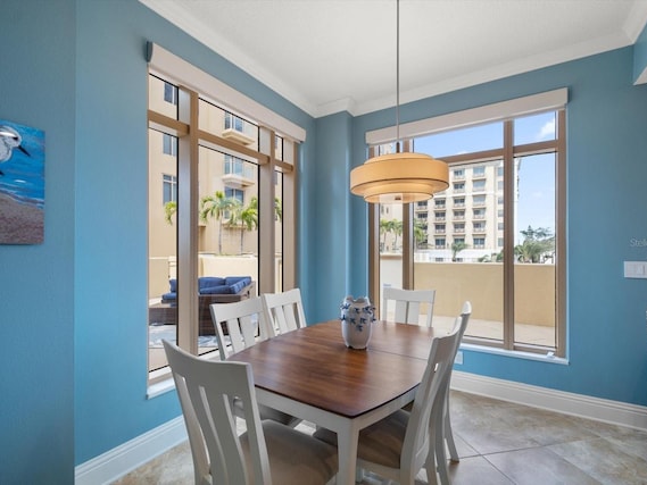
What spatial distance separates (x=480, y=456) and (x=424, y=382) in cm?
133

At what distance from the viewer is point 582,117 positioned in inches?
103

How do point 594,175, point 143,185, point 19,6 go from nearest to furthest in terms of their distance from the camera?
point 19,6 → point 143,185 → point 594,175

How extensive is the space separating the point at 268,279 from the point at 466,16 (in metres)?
2.58

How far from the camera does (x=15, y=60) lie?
122cm

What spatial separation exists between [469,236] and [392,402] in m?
2.39

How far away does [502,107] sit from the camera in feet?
9.43

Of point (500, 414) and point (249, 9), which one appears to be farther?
point (500, 414)

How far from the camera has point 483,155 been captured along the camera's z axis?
3.10 metres

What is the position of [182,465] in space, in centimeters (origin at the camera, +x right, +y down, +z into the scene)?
(-86, 136, 193)

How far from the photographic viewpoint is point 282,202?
138 inches

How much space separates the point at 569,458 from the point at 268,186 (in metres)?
2.96

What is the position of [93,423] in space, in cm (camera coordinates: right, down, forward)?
(-125, 98, 169)

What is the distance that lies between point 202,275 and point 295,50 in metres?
2.05

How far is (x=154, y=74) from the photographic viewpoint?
211 centimetres

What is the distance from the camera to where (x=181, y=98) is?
2293mm

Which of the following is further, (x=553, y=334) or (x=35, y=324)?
(x=553, y=334)

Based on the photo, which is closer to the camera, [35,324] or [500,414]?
[35,324]

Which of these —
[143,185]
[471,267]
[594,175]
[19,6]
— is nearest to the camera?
[19,6]

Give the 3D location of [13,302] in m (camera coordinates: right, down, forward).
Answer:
(-1.22, 0.24, 1.21)

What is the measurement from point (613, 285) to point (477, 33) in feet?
6.96

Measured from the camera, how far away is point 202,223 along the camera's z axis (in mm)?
2659

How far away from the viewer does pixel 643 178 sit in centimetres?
242
